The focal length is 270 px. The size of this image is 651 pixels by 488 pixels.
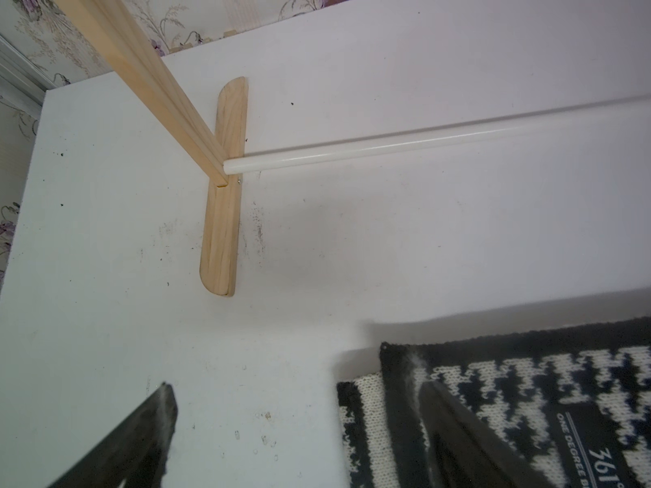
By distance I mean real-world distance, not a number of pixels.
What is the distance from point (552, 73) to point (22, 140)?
64.7cm

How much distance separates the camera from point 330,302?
0.750 ft

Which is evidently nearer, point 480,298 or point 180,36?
point 480,298

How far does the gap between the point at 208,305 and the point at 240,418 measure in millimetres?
90

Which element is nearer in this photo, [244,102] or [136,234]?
[136,234]

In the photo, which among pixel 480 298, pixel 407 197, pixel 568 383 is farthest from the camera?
pixel 407 197

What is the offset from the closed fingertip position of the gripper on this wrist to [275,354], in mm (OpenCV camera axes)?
(-33, 35, 126)

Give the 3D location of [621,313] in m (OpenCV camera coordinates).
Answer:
(0.200, 0.044, 0.207)

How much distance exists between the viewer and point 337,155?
0.860 feet

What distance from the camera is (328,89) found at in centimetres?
29.2

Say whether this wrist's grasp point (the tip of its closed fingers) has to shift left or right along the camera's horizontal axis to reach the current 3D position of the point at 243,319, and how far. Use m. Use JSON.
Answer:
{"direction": "left", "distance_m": 0.062}

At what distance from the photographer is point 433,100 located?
10.74 inches

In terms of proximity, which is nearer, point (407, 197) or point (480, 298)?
point (480, 298)

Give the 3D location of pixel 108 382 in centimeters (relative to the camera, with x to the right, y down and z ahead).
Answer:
(-19.5, 11.6, 22.8)

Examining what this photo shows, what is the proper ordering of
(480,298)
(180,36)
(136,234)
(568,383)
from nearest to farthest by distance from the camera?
(568,383) < (480,298) < (136,234) < (180,36)

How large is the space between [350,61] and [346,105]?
0.179 ft

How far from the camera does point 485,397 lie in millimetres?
180

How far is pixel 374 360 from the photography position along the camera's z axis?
8.39 inches

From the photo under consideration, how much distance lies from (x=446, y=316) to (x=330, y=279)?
0.091 metres

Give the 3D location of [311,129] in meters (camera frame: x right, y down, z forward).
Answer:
(-0.015, -0.110, 0.280)

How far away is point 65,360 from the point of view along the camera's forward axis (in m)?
0.237

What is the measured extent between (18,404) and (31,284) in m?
0.110

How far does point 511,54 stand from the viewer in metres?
0.278

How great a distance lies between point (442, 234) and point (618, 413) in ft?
0.444

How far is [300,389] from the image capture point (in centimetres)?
21.2

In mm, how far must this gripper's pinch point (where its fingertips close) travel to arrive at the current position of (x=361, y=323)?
132

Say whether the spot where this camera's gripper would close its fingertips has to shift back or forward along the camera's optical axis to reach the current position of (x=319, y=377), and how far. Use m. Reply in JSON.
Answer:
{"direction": "forward", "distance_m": 0.118}
